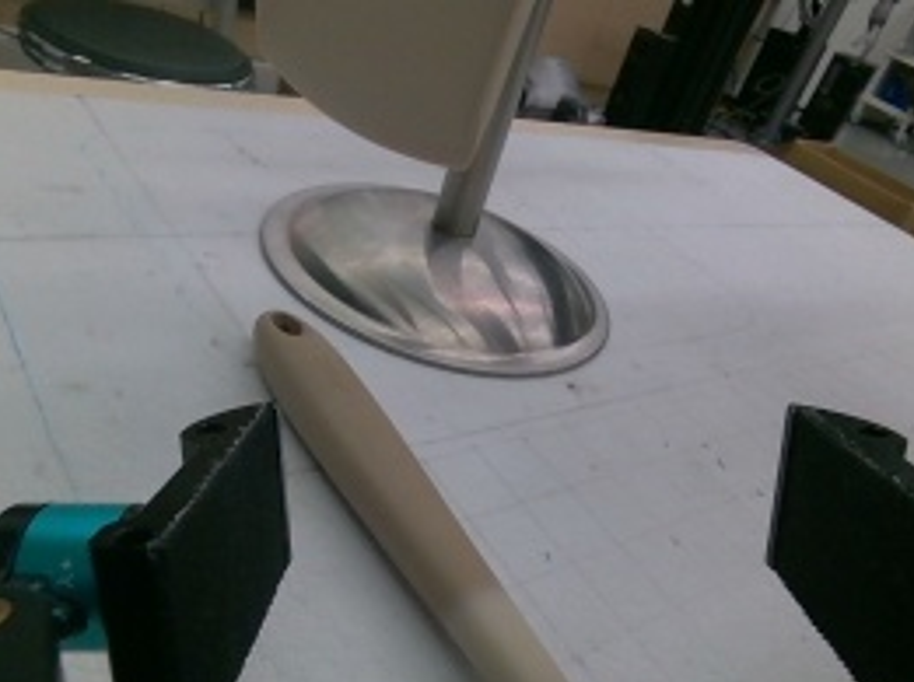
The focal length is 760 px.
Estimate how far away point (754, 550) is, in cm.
23.7
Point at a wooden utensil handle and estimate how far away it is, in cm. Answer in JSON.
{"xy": [330, 410], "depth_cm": 20.4}
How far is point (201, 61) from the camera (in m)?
1.081
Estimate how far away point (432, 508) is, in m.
0.184
